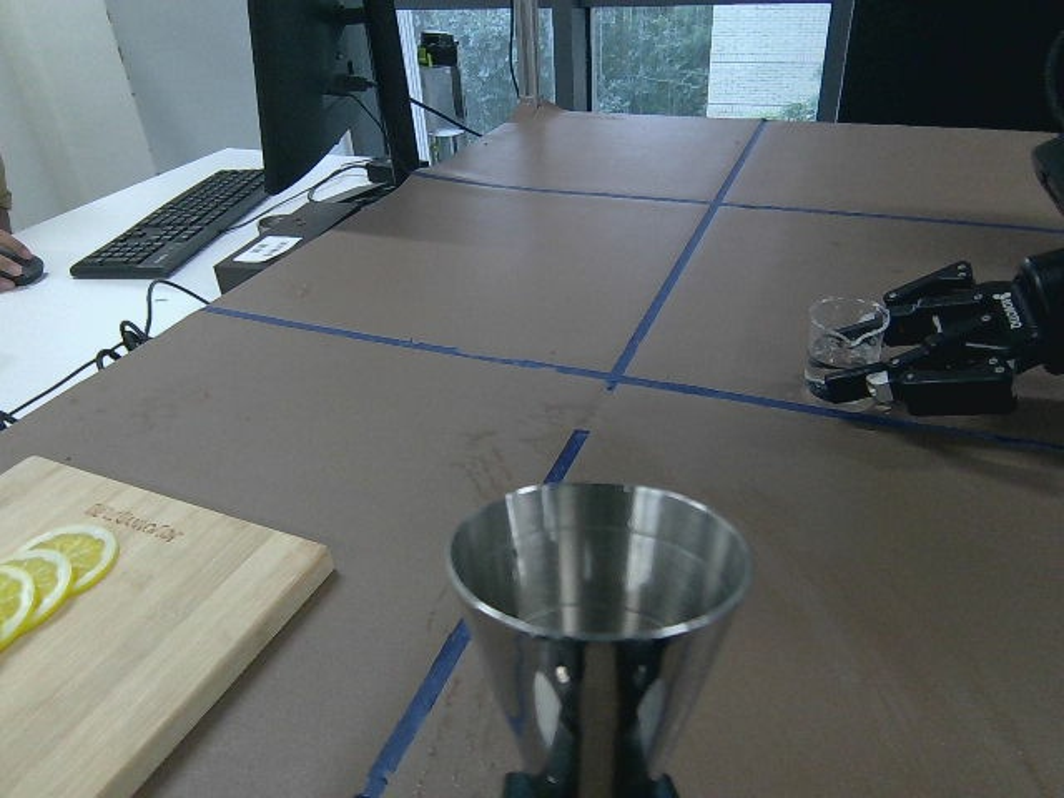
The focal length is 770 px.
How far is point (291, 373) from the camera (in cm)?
60.5
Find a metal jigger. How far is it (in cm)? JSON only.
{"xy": [600, 591], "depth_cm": 20.7}
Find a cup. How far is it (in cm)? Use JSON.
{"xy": [848, 328], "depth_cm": 52.4}
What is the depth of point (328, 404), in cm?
56.6
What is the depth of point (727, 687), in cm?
34.8
